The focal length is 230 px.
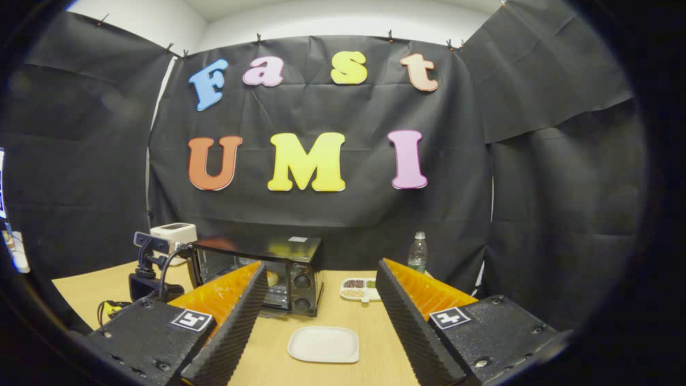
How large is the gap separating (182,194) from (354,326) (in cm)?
107.1

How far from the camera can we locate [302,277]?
470 millimetres

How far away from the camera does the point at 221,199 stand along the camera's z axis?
0.96 m

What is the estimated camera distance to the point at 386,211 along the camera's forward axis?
968 millimetres

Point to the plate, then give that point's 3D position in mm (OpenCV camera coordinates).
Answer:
(323, 344), at (-29, 375, 370)

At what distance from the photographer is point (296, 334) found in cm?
40.1

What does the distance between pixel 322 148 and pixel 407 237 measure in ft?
2.00

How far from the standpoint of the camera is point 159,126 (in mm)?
916

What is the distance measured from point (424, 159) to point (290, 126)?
0.67 meters

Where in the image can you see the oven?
(303, 289)

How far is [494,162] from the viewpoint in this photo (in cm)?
91.2

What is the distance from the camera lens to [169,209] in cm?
94.2

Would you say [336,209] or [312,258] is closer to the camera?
[312,258]

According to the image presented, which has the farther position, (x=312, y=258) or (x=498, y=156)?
(x=498, y=156)

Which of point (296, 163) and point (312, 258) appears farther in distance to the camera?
point (296, 163)

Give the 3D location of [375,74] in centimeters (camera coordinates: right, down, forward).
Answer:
(19.3, -72.0, 102.7)

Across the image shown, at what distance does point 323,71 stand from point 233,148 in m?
0.67

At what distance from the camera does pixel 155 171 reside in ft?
2.98

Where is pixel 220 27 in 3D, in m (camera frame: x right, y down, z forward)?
(-1.098, -1.751, 1.232)
